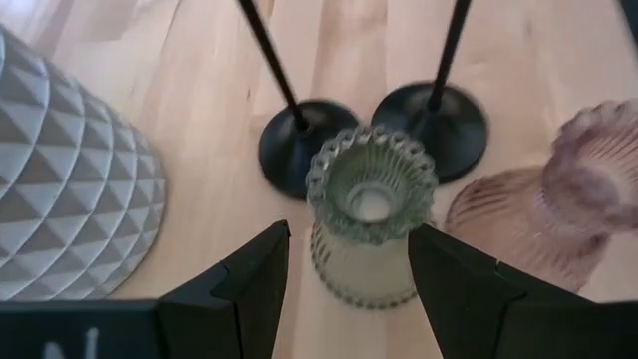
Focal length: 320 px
- forward distance from the fingertips along the approach axis to the slender black candlestick at (453, 38) (centimetres): 4.5
- the slender black candlestick at (453, 38) offset from gripper (L/R) (centimetres; use signs: + is right): +4.3
- the slender black candlestick at (453, 38) offset above or below gripper aim (wrist camera) (centimetres; use signs: + is up): +6.6
